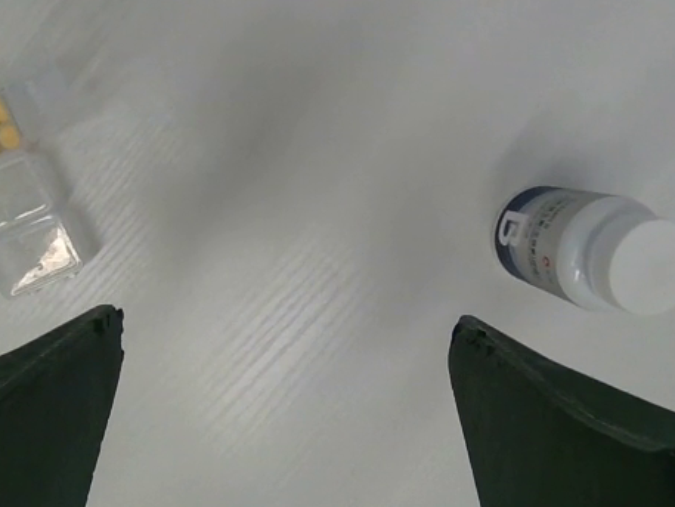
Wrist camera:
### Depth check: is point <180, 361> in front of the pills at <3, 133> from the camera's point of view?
no

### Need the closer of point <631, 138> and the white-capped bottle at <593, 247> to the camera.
the white-capped bottle at <593, 247>

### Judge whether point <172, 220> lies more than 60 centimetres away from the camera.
no

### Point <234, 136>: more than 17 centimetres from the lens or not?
yes

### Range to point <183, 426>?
roughly 29.1 centimetres

